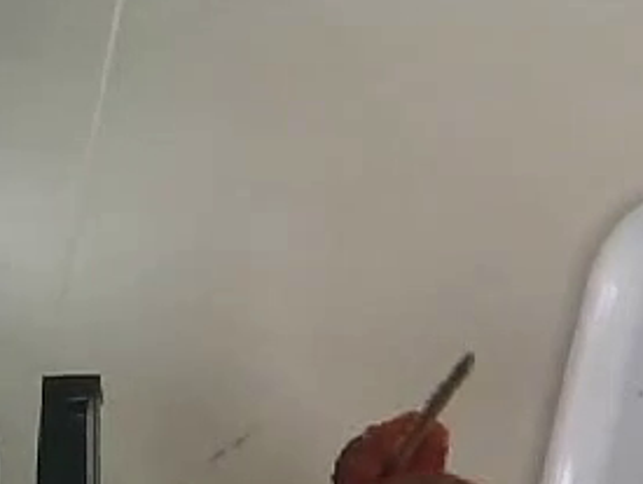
what depth is pixel (447, 192) at
Measure in inches.
19
How far off is pixel (351, 237) from whoever took this picture, in inches?
21
How far does pixel (230, 237) lie from the point of view of this shot, in inches?
26
Distance of pixel (349, 291) from the lens, in inches?
21
How far away from the viewer does pixel (531, 104) sit, in inches?
17
Determine the distance from pixel (351, 237) to pixel (447, 192). Measure in inches.
3
depth of pixel (403, 391)
Measure in inches.
19
